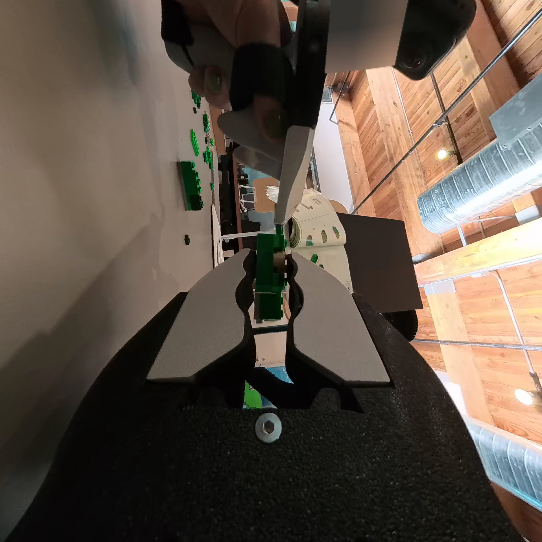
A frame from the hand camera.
Depth of the spot at (x=210, y=393) from the viewer? Round it.
About 6 centimeters.

Determine whether the spot at (x=324, y=482) or the spot at (x=436, y=365) is closer to the camera.
The spot at (x=324, y=482).

is the spot at (x=343, y=295) closer than 4.3 centimeters to the camera
Write 1 for yes and 0 for no.
0

In this picture, how far from the camera is the spot at (x=213, y=202)? Round it.
About 54 centimeters.

